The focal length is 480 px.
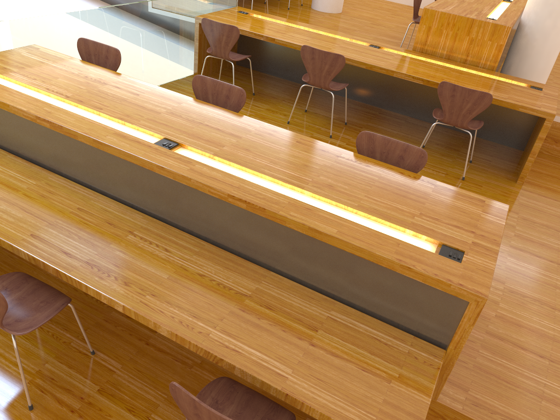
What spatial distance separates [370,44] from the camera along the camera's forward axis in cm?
451

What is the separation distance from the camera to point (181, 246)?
7.34 ft

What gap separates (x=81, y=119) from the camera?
249cm

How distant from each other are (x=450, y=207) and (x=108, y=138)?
1660 millimetres

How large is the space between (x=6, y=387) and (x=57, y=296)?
476 mm

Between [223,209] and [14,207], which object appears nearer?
[223,209]

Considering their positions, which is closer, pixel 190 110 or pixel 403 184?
pixel 403 184

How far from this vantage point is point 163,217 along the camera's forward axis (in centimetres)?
238

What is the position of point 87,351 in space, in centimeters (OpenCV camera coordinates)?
(-96, 71, 242)

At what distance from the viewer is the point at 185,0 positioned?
14.6 feet

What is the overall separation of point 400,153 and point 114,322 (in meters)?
1.77

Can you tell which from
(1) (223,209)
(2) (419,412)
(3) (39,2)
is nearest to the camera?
(2) (419,412)

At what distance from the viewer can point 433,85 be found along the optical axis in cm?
381

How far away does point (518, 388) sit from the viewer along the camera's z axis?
85.6 inches

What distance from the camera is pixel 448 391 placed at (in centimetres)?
211

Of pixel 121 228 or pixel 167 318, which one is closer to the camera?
pixel 167 318

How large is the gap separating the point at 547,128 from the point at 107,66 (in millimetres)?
3176

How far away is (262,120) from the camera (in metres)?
4.25

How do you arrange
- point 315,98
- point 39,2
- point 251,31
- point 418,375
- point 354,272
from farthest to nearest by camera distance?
point 39,2, point 315,98, point 251,31, point 354,272, point 418,375

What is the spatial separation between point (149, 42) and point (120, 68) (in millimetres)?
374

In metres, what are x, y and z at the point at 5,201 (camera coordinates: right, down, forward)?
(-1.34, -0.04, 2.36)

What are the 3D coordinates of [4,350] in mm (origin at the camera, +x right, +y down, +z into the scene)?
(-1343, 687, 2365)

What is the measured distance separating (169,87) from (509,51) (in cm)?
327
